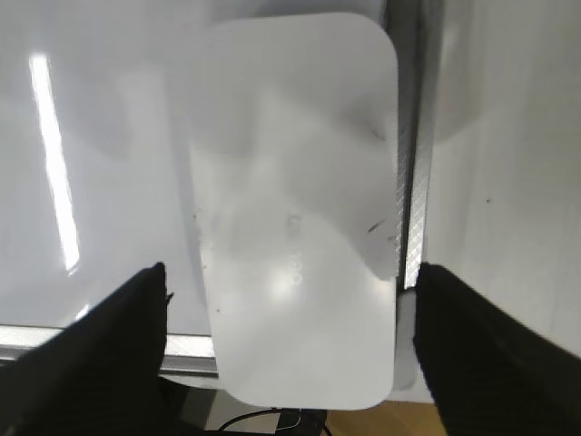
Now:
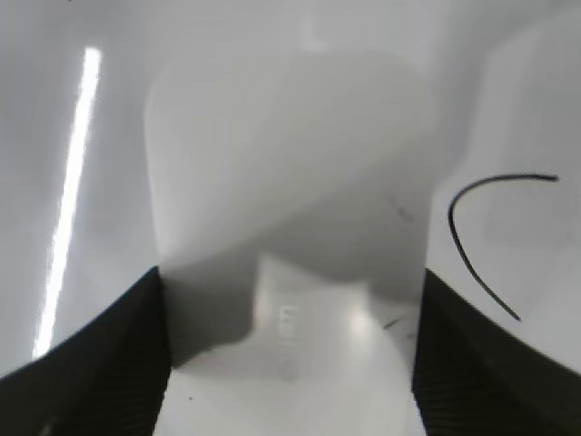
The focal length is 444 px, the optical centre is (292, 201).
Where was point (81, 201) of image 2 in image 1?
out of view
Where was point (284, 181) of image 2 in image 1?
out of view
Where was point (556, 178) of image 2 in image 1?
out of view
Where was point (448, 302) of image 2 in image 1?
on the gripper
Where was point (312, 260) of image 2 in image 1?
out of view
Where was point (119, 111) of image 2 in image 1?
out of view
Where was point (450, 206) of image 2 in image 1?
out of view
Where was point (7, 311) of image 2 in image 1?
out of view
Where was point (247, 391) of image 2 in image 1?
out of view
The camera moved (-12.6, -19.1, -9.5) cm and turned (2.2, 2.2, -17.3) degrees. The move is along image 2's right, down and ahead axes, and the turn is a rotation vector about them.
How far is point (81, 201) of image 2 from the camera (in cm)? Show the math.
Same point in image 1: out of view, so can't triangulate
Estimated depth ~ 24.8 cm
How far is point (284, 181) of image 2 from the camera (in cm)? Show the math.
Same point in image 1: out of view, so can't triangulate
Estimated depth ~ 9.6 cm
